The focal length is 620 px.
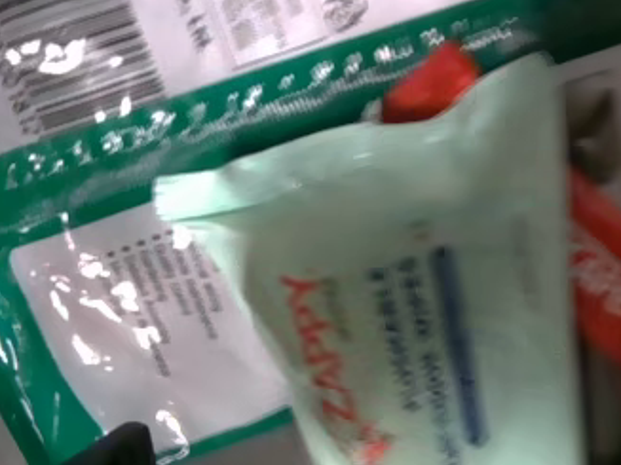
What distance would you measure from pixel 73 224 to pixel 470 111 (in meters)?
0.092

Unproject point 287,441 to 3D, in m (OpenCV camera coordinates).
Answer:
(-0.006, 0.055, 0.163)

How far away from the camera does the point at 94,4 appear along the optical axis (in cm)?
13.9

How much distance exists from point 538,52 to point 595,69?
16mm

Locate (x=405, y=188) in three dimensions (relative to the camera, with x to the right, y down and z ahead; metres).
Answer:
(0.020, -0.009, 0.127)

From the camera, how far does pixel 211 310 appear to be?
0.151 metres

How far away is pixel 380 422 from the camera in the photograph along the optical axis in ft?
0.454

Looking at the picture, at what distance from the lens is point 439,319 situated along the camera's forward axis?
5.21 inches

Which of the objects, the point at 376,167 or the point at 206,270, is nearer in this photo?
the point at 376,167

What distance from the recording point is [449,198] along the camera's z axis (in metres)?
0.127

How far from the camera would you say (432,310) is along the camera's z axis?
0.132m

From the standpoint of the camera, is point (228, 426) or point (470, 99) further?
point (228, 426)

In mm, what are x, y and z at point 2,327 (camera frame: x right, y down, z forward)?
(-72, 22, 154)

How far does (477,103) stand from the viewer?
0.129 metres

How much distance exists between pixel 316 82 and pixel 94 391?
92 mm

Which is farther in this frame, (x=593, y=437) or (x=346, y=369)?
(x=593, y=437)

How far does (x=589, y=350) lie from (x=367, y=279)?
71 mm

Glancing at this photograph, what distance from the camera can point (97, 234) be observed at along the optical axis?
147mm

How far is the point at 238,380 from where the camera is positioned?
156mm

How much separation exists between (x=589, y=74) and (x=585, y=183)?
0.027 meters
